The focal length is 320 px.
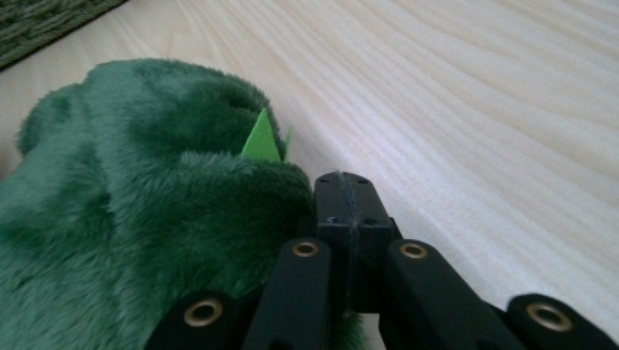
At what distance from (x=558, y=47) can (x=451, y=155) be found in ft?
0.262

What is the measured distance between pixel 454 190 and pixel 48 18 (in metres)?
0.304

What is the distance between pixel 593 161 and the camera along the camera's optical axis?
0.126 meters

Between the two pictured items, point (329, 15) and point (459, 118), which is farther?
point (329, 15)

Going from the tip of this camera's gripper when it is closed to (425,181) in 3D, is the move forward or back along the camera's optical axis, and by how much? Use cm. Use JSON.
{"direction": "forward", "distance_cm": 2.4}

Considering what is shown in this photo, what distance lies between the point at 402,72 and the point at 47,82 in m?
0.249

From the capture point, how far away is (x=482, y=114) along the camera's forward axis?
0.145 meters

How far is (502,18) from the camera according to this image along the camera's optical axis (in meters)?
0.168

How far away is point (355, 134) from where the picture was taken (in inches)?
6.08

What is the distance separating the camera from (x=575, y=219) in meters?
0.118

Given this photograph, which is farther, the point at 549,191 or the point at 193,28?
the point at 193,28

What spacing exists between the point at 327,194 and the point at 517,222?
0.270 ft

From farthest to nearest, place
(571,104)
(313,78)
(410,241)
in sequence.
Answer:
(313,78) > (571,104) > (410,241)

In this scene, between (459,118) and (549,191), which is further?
(459,118)

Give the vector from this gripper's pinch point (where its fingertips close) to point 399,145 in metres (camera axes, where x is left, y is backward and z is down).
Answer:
(-0.033, -0.035, -0.020)

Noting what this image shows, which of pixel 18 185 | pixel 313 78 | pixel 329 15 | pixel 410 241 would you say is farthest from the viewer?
pixel 329 15

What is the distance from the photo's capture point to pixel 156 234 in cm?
7.9

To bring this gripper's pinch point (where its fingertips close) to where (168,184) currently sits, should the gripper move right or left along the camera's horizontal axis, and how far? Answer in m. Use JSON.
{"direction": "left", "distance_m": 0.045}

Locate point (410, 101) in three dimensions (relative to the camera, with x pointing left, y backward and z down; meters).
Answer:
(-0.050, -0.157, -0.036)

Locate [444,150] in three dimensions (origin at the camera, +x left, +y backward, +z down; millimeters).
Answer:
(-60, -141, -11)

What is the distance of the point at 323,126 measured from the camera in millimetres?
161

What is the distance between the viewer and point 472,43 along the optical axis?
165 mm

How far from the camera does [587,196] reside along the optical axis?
0.395 ft

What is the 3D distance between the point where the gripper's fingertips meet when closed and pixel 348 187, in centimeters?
1.9

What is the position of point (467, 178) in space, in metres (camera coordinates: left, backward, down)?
(-0.067, -0.133, 0.002)
